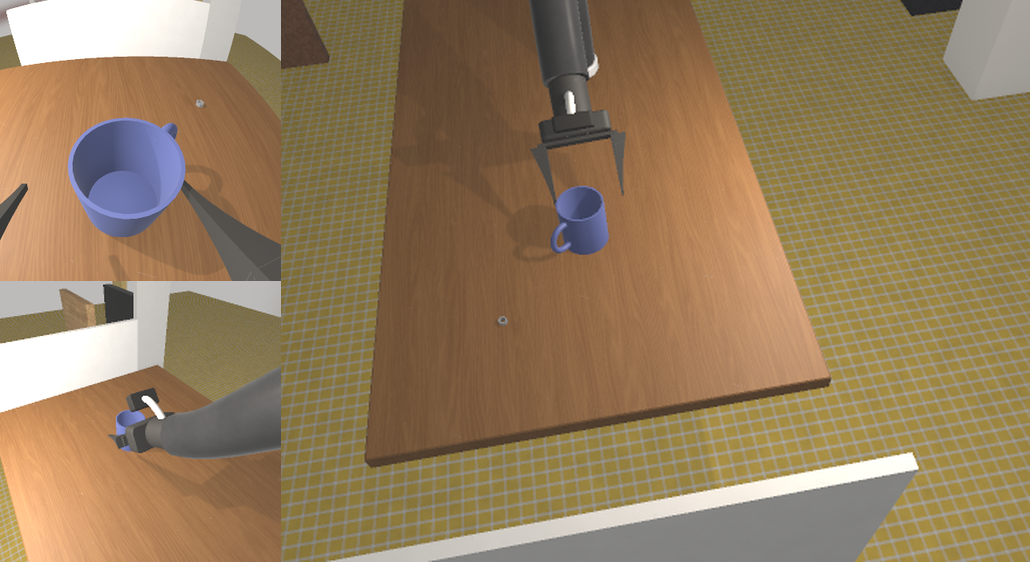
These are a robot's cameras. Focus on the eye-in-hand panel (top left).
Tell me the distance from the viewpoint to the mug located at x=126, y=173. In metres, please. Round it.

Approx. 0.20 metres.

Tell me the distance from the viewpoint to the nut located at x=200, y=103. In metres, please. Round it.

Approx. 0.30 metres.

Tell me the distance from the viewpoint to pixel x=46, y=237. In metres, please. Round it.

Approx. 0.14 metres.

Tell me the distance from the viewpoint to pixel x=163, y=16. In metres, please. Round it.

Approx. 0.47 metres.

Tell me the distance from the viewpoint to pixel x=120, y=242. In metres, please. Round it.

Approx. 0.15 metres.

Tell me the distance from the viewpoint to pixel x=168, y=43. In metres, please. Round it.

Approx. 0.56 metres.

